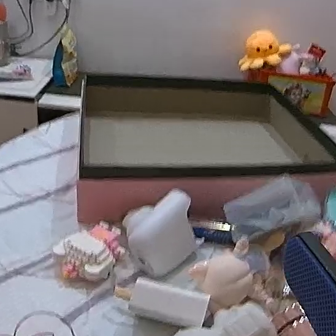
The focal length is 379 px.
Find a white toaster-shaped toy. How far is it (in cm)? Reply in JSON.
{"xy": [161, 232], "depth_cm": 27.2}
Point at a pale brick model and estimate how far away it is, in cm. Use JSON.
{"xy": [87, 254], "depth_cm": 26.6}
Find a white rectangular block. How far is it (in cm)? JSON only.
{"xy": [170, 303], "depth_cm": 22.3}
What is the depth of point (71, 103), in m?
1.341
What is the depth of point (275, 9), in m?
1.438
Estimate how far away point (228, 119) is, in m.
0.545
